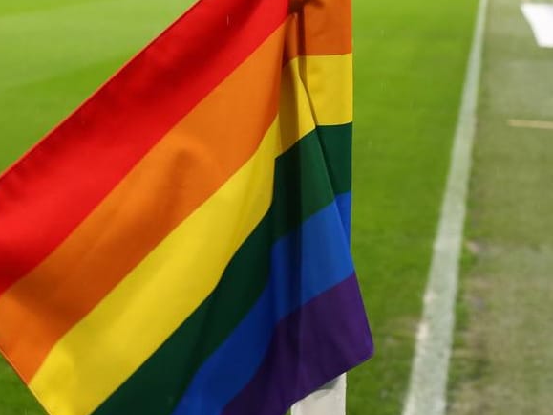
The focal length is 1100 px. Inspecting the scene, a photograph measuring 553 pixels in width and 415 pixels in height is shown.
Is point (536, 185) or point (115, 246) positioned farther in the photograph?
point (536, 185)

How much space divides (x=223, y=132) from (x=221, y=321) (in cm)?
29

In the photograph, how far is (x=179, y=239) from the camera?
1.57 m

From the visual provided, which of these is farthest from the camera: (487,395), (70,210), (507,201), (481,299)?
(507,201)

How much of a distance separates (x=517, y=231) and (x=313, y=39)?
5.47 m

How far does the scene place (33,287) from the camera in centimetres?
153

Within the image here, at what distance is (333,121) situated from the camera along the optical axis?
1570 millimetres

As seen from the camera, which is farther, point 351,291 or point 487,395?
point 487,395

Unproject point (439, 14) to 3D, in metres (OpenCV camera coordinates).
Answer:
(3.34, -3.93, 22.78)

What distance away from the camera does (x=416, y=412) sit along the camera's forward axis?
13.5 ft

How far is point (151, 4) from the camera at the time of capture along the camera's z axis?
2399 centimetres

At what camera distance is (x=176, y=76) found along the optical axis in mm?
1532

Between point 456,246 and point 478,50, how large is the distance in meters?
10.8

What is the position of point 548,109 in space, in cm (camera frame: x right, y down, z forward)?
(282, -101, 1152)

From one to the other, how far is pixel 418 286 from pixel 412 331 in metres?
0.69

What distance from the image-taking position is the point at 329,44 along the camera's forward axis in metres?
1.53

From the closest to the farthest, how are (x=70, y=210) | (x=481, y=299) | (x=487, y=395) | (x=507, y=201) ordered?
(x=70, y=210) < (x=487, y=395) < (x=481, y=299) < (x=507, y=201)

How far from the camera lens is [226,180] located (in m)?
1.56

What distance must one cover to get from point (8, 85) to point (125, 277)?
11.0m

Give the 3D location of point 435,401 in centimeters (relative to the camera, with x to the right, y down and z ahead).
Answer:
(61, 75, 422)

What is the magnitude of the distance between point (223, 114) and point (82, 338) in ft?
1.24

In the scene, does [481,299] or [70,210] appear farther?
[481,299]

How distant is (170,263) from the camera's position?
1.57 m
